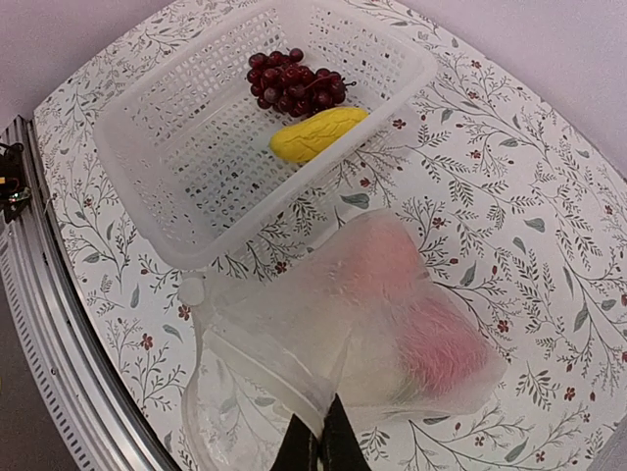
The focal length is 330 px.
The estimated depth of pixel (357, 91) from the camera is 43.1 centimeters.
From the camera's viewpoint, the farther of pixel (554, 319) and pixel (377, 63) is pixel (377, 63).
When pixel (432, 93) and pixel (461, 267) are compared by camera distance, the farther is pixel (432, 93).
The distance from the camera to pixel (65, 291) comes out to 37.4 centimeters.
Pixel (554, 319) and pixel (432, 93) sit about 33.7 centimeters from each other.
The estimated distance from pixel (357, 91) to pixel (65, 291) is 49.8 centimeters.
Along the camera's viewing axis, pixel (153, 76) is 34.8 centimeters out.
